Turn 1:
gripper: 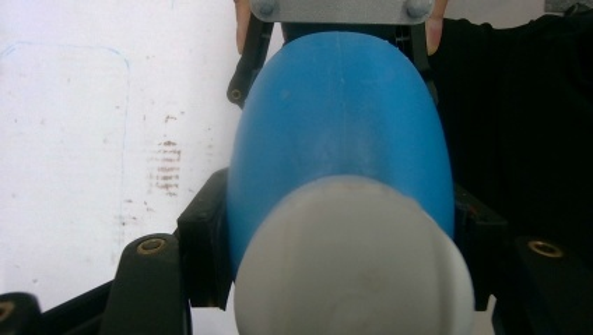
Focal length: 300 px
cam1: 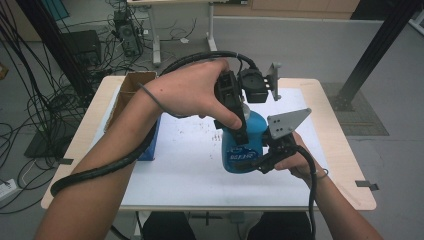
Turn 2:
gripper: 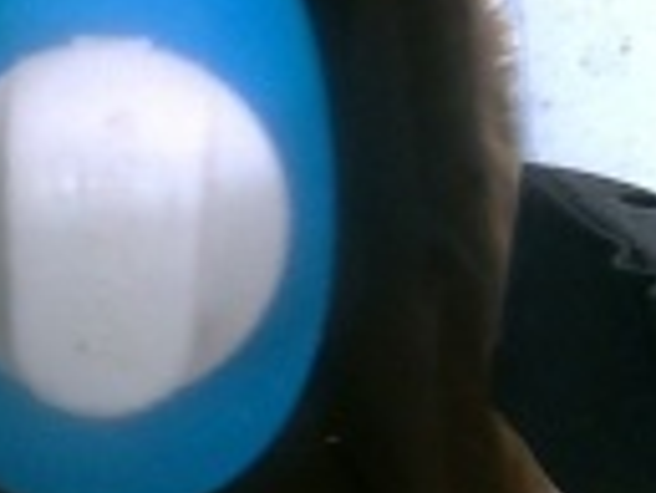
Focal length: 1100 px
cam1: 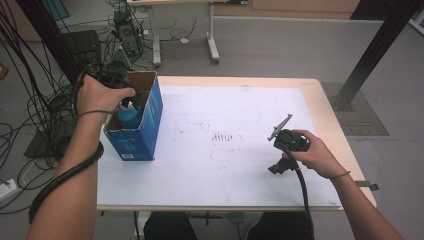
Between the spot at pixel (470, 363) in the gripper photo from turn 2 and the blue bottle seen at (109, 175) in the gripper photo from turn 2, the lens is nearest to the blue bottle seen at (109, 175) in the gripper photo from turn 2.
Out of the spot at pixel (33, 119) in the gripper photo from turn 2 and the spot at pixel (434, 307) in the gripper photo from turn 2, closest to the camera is the spot at pixel (33, 119) in the gripper photo from turn 2.
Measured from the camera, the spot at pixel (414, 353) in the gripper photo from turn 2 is 0.166 meters away.
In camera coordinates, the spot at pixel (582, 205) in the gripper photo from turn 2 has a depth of 0.096 meters.
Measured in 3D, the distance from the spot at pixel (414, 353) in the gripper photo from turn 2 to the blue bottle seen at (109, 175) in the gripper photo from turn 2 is 0.084 meters.
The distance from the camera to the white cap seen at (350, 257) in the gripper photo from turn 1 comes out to 0.055 meters.
